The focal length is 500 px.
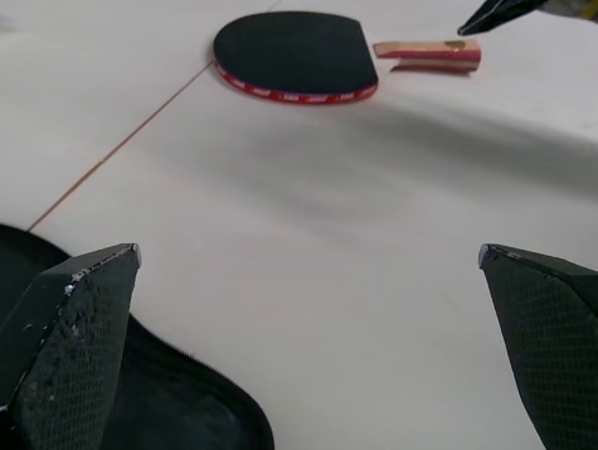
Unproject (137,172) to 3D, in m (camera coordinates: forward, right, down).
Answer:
(0.335, -0.111, -0.036)

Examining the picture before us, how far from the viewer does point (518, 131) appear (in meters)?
0.431

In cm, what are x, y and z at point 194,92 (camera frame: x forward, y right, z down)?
(40.9, -8.7, -11.0)

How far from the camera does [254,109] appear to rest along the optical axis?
0.403 meters

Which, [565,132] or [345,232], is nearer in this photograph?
[345,232]

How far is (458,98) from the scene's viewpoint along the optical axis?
456 millimetres

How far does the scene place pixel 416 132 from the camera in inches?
16.11

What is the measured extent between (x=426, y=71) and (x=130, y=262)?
44.5 centimetres

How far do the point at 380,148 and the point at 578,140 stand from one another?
0.593 ft

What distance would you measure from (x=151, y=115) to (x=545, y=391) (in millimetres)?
356

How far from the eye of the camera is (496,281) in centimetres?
9.7

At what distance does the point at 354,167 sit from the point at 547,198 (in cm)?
14.3

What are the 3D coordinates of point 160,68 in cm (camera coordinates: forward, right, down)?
(42.7, -12.1, -13.7)

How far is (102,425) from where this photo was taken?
3.01 inches

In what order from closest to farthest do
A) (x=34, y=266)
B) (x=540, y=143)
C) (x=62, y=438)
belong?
(x=62, y=438), (x=34, y=266), (x=540, y=143)

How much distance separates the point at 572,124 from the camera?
45.3 cm

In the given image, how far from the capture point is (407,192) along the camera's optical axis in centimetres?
35.4

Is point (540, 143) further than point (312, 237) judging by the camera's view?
Yes

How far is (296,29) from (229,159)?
0.645 ft

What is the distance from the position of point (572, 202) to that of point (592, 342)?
1.141ft

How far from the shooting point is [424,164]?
38.0 cm

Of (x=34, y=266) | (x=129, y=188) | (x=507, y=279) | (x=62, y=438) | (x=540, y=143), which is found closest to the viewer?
(x=62, y=438)

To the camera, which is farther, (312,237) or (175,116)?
(175,116)
